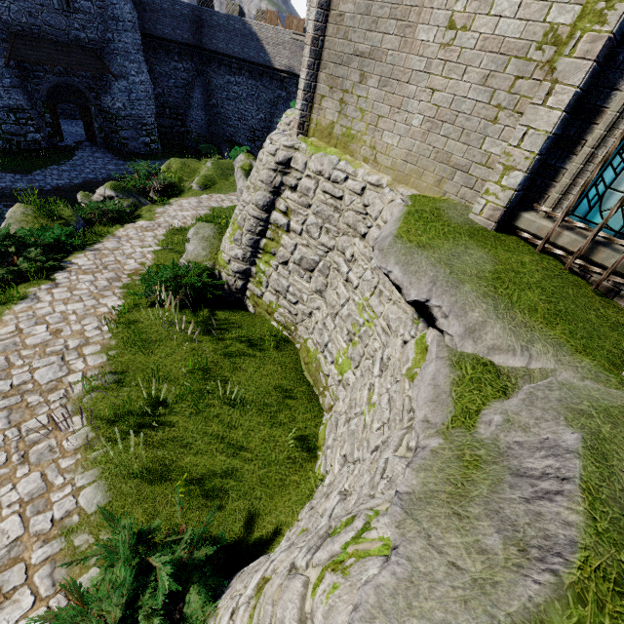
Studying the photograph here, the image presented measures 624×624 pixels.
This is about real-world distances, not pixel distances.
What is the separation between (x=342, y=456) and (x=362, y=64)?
6953 millimetres

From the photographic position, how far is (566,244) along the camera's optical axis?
14.3ft

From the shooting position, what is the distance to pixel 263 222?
8008mm

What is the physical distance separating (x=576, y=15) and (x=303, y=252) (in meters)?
5.45

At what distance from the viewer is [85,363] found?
643 centimetres

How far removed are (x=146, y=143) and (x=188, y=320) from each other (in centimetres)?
2648

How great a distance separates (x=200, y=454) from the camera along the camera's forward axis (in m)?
5.51

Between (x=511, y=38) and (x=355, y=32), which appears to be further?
(x=355, y=32)

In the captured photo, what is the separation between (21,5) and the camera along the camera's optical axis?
19.3 metres

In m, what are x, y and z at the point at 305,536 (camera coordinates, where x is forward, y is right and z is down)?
(2.98, -0.06, 2.15)

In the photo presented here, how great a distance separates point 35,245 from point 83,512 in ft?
27.9

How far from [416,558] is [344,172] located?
252 inches

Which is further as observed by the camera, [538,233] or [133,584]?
[538,233]

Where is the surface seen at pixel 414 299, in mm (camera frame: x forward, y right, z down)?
(3609, 1190, -141)

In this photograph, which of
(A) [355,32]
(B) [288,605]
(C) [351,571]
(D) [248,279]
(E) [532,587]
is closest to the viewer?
(E) [532,587]

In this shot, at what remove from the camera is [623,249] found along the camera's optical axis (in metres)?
4.07

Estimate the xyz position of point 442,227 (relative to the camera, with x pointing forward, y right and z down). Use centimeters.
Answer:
(438, 183, -118)

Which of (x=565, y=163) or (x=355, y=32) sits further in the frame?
(x=355, y=32)

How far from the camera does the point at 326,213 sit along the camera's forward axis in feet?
22.4

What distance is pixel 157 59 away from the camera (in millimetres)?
26719

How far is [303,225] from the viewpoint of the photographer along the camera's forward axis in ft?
24.2

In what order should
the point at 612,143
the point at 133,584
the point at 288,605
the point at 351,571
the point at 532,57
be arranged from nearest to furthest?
the point at 351,571 → the point at 288,605 → the point at 133,584 → the point at 612,143 → the point at 532,57

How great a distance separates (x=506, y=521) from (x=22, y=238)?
13.4 metres
